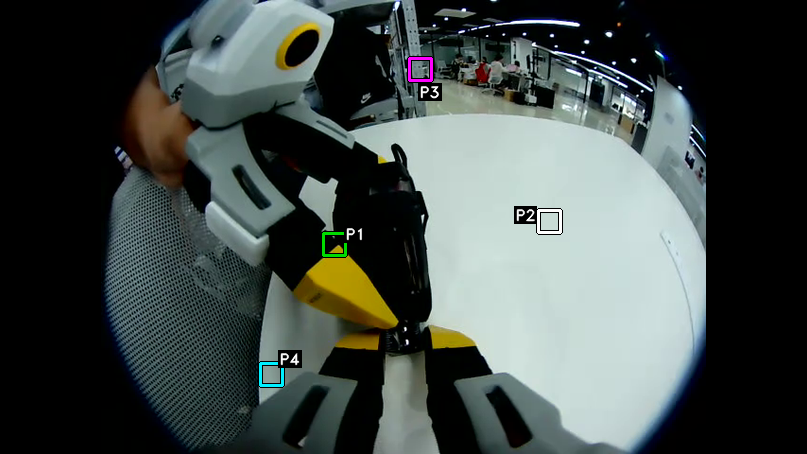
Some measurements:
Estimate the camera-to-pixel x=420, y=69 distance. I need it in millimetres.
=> about 632 mm
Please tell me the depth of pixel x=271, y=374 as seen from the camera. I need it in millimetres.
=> about 103 mm
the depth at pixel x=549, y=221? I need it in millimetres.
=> about 171 mm
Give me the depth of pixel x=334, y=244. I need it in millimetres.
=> about 77 mm
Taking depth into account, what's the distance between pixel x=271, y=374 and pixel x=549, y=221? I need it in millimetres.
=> about 295 mm
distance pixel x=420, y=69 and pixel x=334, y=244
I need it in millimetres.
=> about 897 mm
